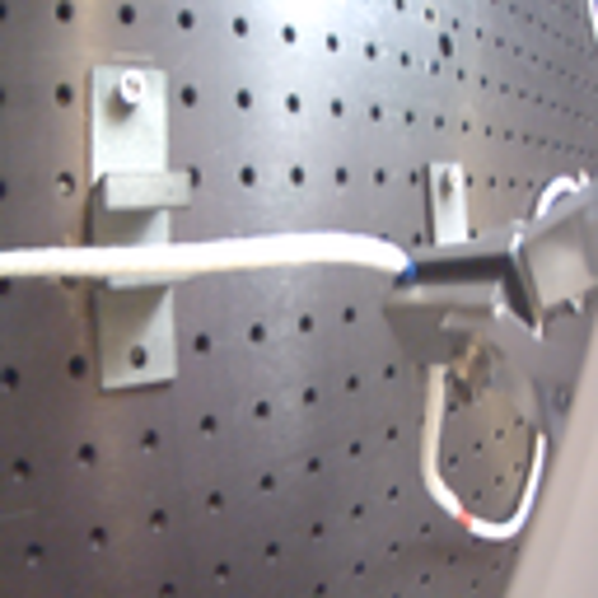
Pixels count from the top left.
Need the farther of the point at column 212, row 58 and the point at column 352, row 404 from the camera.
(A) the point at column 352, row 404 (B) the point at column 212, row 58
(A)
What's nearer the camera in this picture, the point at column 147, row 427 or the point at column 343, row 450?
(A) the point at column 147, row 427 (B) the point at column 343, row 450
(A)
